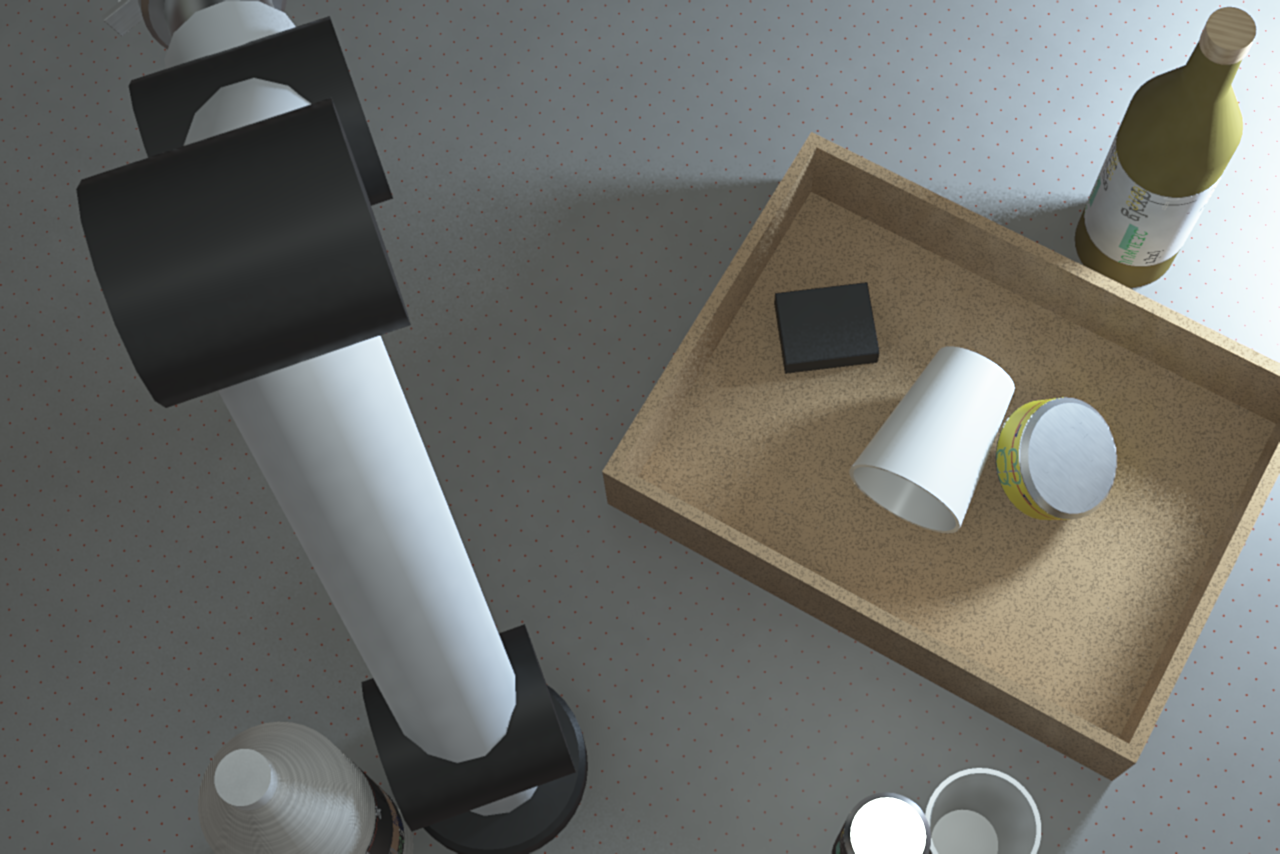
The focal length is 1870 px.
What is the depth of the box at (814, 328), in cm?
136.4
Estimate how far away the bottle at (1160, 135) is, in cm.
121.4
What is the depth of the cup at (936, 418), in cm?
135.1
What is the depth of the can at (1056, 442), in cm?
129.8
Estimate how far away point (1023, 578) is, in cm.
131.8
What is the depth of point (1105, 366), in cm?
137.0
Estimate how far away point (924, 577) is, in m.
1.321
